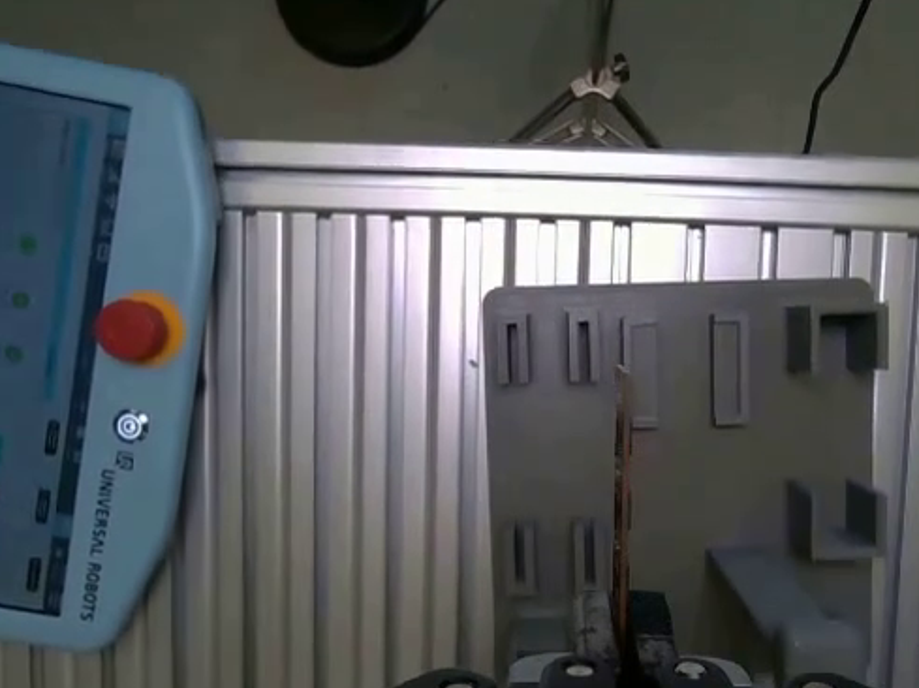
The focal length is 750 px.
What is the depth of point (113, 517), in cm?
37.1
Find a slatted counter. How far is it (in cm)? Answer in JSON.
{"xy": [369, 397], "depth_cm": 40.0}
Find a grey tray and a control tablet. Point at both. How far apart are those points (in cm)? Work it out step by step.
Grey tray: pixel (686, 495), depth ≈ 39.8 cm
Control tablet: pixel (47, 326), depth ≈ 36.7 cm
Offset across the image ≈ 33.6 cm
Depth offset = 39.8 - 36.7 = 3.1 cm
Straight-line distance = sqrt(offset across the image^2 + depth offset^2) = sqrt(33.6^2 + 3.1^2) = 33.7 cm
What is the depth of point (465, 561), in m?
0.407
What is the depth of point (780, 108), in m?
1.174
